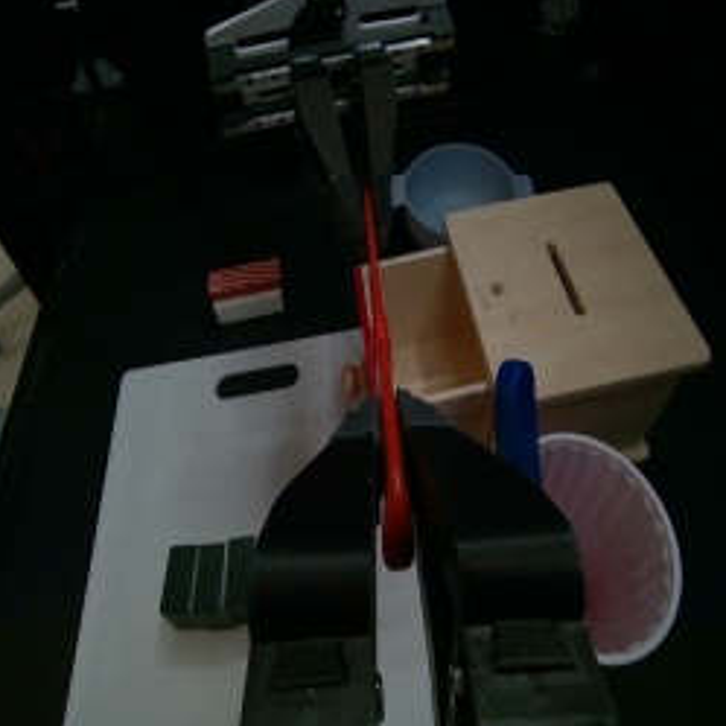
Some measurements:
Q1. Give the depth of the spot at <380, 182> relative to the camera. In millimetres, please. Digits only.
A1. 230

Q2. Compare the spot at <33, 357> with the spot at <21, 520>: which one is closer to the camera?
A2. spot at <21, 520>

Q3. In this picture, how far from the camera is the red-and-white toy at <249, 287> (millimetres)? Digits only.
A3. 475

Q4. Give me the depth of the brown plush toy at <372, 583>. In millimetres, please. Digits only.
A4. No brown plush toy visible.

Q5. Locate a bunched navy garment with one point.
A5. No bunched navy garment in this image.

